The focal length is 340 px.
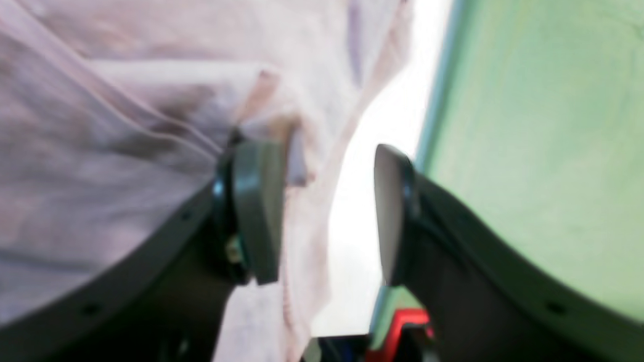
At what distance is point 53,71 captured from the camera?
0.12 m

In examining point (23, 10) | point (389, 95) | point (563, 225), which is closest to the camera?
point (23, 10)

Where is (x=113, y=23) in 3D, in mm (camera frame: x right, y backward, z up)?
(-74, -121, 55)

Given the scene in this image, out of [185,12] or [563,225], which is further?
[563,225]

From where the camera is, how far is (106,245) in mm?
124

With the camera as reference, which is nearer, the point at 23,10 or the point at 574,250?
the point at 23,10

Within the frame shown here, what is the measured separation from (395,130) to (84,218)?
0.468ft

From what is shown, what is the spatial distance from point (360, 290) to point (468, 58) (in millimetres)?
140

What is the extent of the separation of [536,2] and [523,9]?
1.0 centimetres

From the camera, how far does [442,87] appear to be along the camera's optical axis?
178 millimetres

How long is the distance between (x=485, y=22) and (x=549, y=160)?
0.327 ft

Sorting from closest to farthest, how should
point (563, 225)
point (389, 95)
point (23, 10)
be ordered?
point (23, 10) < point (389, 95) < point (563, 225)

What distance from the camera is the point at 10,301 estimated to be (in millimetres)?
131

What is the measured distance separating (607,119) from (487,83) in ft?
0.35

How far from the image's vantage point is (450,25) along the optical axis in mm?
172

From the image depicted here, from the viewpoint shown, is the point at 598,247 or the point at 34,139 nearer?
the point at 34,139

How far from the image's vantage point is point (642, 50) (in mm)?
219

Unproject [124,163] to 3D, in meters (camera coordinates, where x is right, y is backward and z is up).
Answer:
(-0.072, -0.124, 0.006)

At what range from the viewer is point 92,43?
12.1 cm

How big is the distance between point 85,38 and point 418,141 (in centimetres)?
15.0

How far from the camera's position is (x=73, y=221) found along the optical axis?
13.0 cm

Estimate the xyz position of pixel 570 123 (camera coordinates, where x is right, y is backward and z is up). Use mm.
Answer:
(159, -214, 37)

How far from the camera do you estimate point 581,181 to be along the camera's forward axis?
230 millimetres
